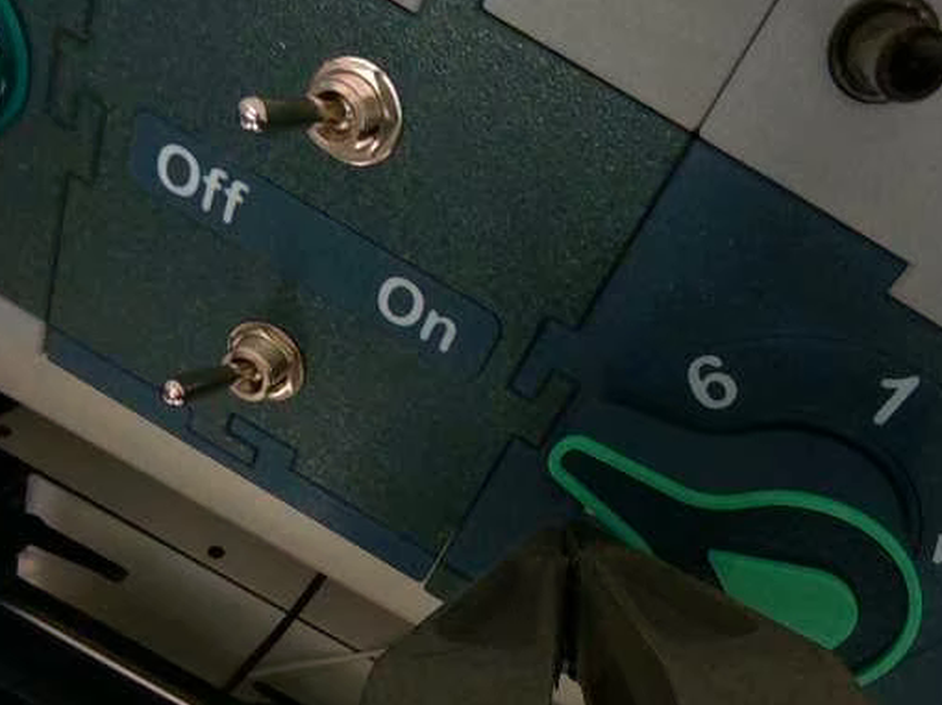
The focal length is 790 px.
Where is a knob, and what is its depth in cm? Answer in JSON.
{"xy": [345, 108], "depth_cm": 12.3}
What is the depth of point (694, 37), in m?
0.11
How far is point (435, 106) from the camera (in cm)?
12.5
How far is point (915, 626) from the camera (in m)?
0.12
